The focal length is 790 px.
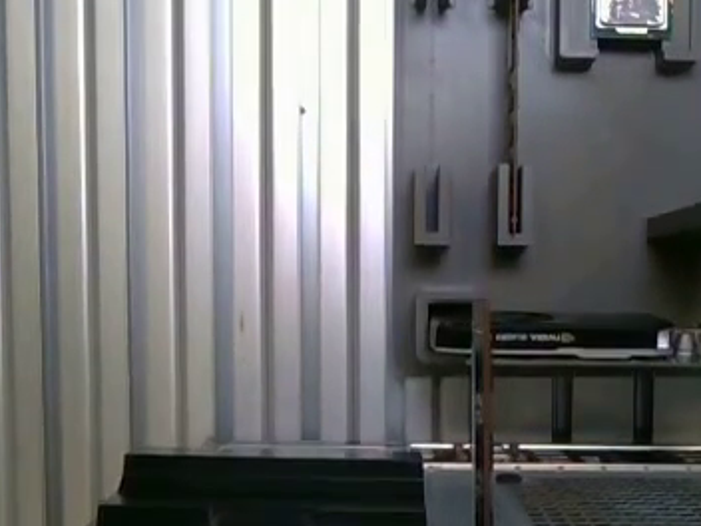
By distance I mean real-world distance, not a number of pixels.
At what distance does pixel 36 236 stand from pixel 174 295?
6.7cm

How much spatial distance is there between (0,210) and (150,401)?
10.9 centimetres

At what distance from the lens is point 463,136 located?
0.359 m

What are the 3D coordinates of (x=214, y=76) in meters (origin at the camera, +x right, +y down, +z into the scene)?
(-0.061, -0.083, 0.374)

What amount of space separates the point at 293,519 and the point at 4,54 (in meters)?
0.271

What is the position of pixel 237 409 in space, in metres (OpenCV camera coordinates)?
(-0.052, 0.068, 0.366)

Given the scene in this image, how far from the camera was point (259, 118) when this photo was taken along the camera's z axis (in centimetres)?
37.2

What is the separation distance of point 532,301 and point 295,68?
0.151 meters

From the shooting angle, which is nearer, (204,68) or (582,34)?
(582,34)

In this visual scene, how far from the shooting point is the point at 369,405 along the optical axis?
0.363 metres

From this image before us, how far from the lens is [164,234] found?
37.2cm

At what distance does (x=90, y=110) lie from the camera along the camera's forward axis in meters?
0.376

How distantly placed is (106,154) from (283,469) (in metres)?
0.204

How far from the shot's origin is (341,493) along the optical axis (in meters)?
0.219

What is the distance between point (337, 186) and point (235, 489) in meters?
0.179

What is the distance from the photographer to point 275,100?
0.372m

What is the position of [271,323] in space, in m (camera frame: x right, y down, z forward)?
(-0.036, 0.028, 0.367)

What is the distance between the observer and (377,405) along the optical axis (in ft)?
1.189

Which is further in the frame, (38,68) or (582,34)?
(38,68)

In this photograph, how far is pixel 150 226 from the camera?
372 mm
